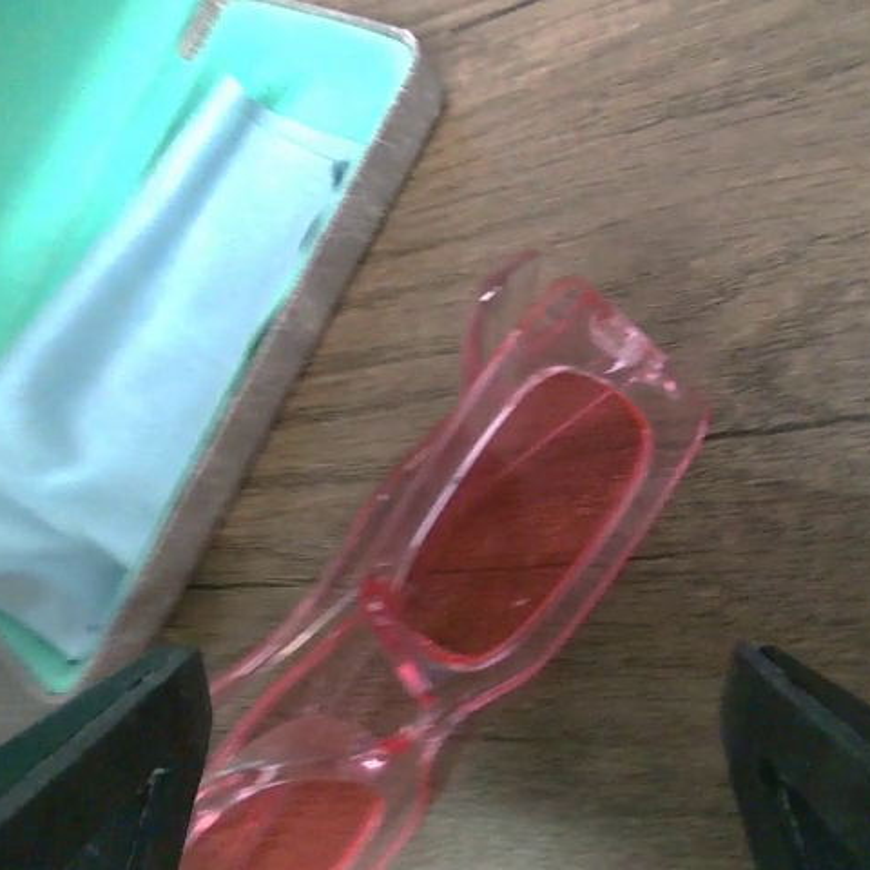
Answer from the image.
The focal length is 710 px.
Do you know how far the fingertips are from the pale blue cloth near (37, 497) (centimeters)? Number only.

12.7

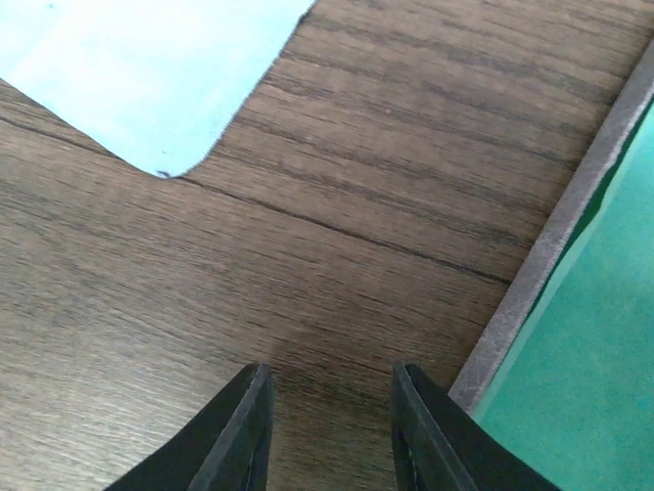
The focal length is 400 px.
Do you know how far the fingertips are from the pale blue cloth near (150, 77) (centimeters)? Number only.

9.5

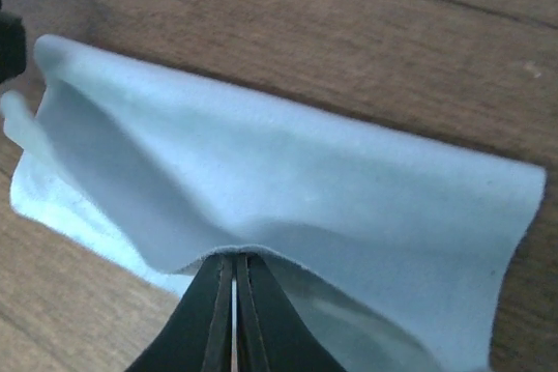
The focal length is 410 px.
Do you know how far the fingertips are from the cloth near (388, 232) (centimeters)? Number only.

3.8

